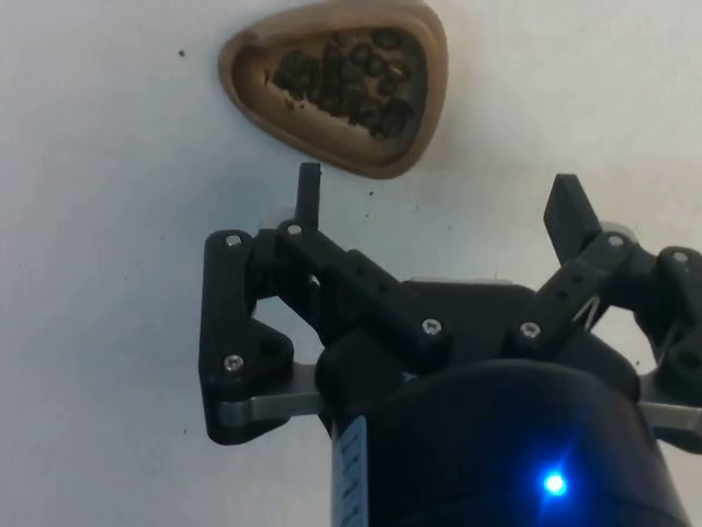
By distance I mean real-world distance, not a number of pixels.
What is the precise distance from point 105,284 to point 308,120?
15.6 cm

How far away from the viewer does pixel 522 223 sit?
0.33 m

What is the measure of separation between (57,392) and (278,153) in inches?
8.93

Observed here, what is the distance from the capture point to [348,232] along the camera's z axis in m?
0.34

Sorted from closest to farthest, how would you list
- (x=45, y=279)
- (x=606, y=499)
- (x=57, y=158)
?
(x=606, y=499) → (x=57, y=158) → (x=45, y=279)

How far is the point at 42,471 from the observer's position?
472 millimetres

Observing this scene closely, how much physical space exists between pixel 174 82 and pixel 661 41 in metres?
0.21

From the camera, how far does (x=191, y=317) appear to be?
1.245 feet

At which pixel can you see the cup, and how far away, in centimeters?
(339, 86), 29.2 centimeters

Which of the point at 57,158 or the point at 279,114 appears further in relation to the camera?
the point at 57,158

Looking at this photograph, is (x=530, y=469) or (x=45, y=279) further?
(x=45, y=279)

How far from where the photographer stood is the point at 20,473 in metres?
0.47

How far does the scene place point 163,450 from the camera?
449 mm

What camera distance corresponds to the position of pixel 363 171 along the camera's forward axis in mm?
308

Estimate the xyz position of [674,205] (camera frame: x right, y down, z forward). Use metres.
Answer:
(0.152, -0.033, 0.318)

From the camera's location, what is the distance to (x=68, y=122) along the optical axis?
31.6cm

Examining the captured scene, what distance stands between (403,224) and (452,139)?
0.165 ft

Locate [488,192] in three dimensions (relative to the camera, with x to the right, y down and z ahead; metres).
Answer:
(0.065, -0.040, 0.321)
